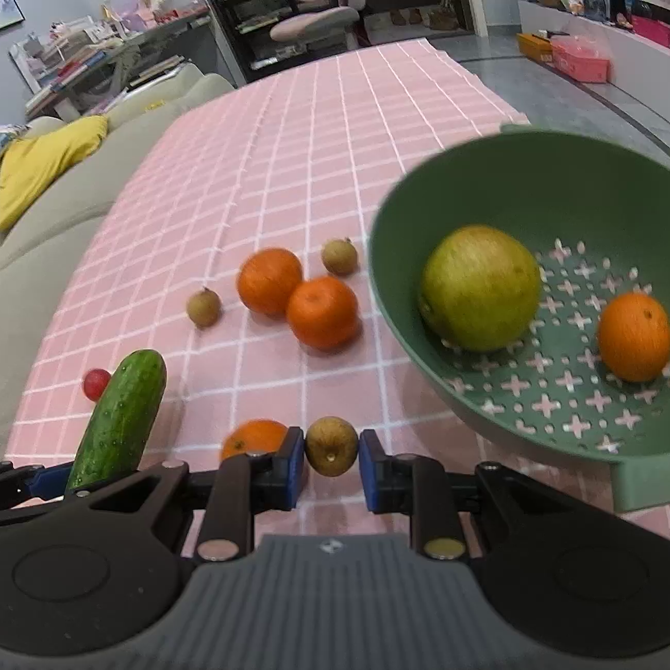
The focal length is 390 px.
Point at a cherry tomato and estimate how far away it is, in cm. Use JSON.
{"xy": [96, 380], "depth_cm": 26.5}
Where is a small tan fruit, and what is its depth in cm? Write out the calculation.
Position in the image: (331, 447)
Endpoints: (329, 476), (333, 416)
Span in pixels = √((333 - 329)² + (476 - 416)²) = 60 px
Actual span ≈ 2.1 cm
Distance = focal length · actual span / span in pixels = 390 · 2.1 / 60 = 13.7 cm
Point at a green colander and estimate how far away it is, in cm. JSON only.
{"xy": [608, 224], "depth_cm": 19.1}
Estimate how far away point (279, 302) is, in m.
0.249
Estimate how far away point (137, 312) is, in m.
0.332
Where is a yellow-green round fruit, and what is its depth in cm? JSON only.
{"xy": [480, 289], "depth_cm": 16.6}
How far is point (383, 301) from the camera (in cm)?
14.7
